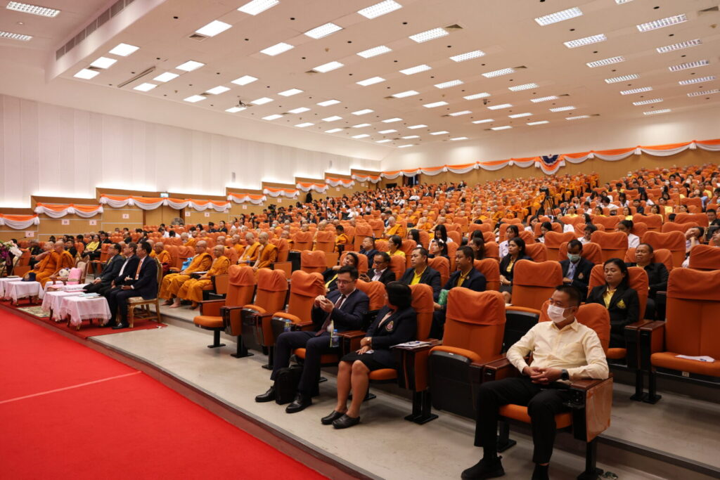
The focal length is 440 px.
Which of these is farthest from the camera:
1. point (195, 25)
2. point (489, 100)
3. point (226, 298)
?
point (489, 100)

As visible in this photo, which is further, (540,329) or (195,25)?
(195,25)

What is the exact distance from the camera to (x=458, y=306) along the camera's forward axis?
3195 mm

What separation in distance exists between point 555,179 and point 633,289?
59.3 ft

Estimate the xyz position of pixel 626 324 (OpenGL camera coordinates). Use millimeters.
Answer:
(1954, -618, -3248)

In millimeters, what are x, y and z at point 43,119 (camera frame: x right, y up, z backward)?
(-11252, 4305, -15789)

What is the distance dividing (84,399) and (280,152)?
20.6 m

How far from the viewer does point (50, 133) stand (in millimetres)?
15992

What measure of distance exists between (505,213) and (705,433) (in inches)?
382

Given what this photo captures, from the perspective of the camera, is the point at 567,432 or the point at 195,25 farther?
the point at 195,25

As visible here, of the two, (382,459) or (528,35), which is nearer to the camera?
(382,459)

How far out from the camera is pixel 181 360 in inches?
183

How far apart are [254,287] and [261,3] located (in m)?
6.75

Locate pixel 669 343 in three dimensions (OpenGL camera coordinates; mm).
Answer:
(2216, -741, -3180)

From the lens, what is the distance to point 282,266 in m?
7.24

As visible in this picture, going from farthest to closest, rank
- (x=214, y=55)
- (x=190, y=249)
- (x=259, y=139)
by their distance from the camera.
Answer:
(x=259, y=139)
(x=214, y=55)
(x=190, y=249)

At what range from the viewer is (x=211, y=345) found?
528 cm

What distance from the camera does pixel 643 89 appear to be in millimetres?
15227

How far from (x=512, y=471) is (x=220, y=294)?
16.0ft

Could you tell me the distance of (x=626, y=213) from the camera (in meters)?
8.00

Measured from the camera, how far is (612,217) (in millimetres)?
7219

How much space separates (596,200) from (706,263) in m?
8.20

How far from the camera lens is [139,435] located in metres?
3.11
